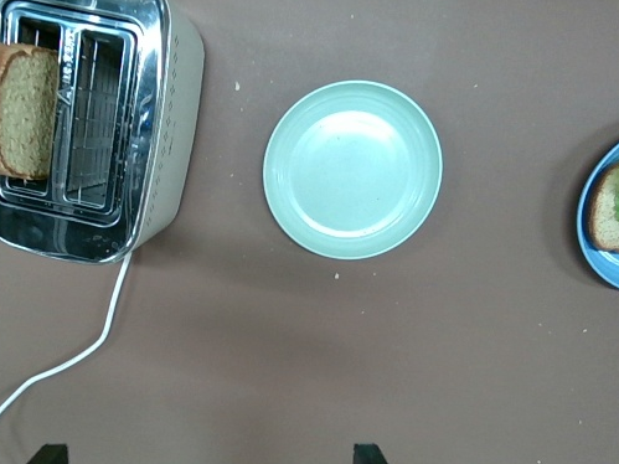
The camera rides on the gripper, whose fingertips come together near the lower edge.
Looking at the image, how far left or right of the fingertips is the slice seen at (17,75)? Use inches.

6.4 in left.

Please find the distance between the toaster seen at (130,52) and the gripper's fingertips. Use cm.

32.6 cm.

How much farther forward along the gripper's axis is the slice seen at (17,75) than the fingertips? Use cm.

21.7 cm.

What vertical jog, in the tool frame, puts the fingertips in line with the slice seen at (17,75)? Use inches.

7.6 in up.

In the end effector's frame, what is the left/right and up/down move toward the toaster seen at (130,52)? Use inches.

3.1 in left, then 8.5 in up.

